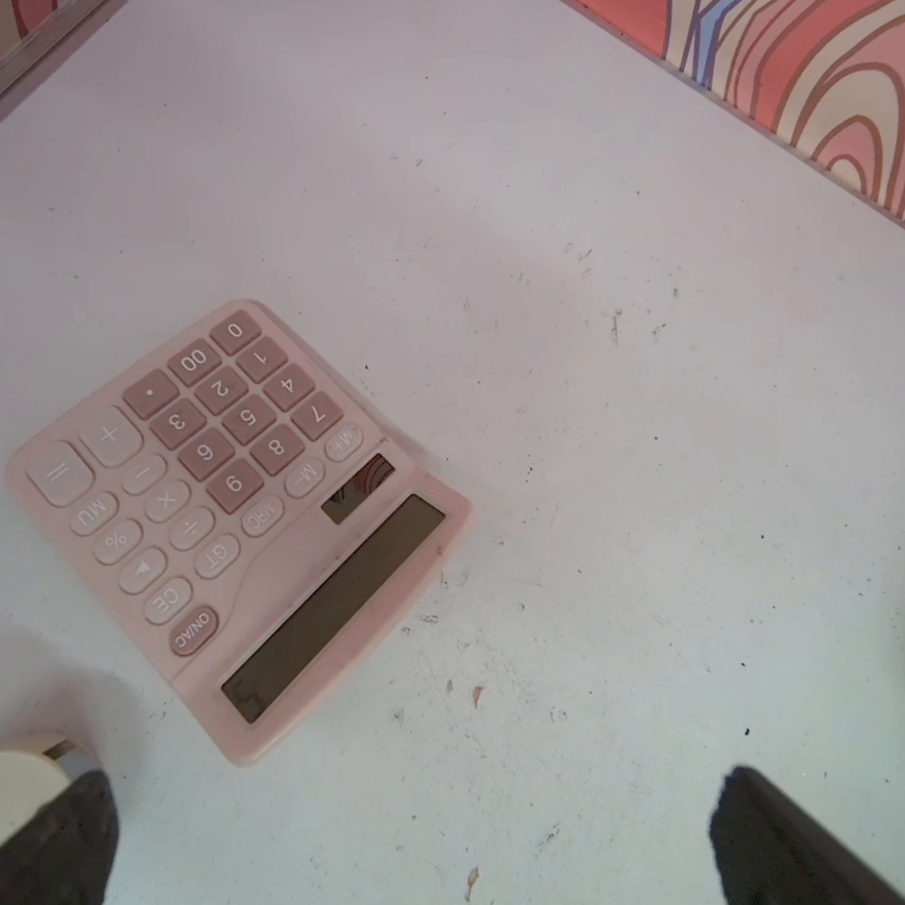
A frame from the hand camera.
Measured side to side, is the pink calculator larger than 180 mm?
Answer:
No.
Camera distance of the pink calculator? Tell me briefly.
Answer:
Looks like 227 mm.
